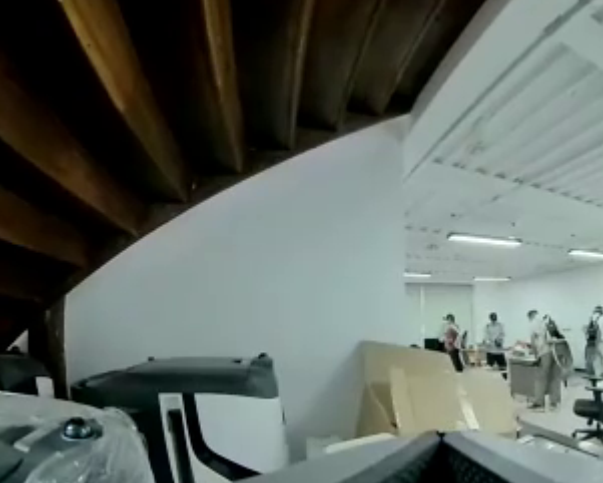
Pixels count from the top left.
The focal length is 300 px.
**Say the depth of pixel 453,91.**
130 centimeters

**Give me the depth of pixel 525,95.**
142 centimeters

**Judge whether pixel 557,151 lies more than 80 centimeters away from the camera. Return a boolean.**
True

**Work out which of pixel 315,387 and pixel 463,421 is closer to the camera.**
Pixel 463,421

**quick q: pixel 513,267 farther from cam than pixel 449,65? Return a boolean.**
True

